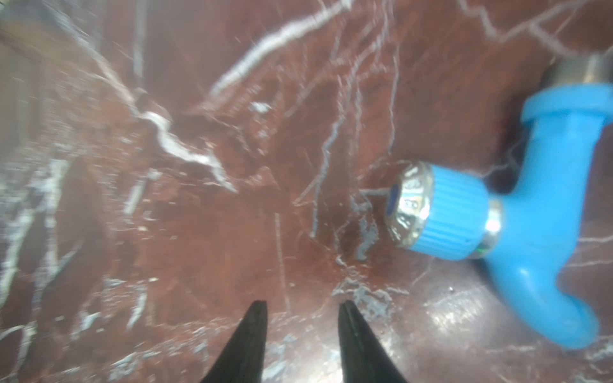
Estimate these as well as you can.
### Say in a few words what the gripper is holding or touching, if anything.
Nothing

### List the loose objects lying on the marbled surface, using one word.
Tap

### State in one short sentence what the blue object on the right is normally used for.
It is a tap, used to turn a flow of water on and off.

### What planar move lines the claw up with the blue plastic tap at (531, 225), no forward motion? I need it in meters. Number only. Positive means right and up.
0.091, 0.037

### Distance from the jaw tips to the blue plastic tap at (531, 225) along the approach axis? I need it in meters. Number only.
0.009

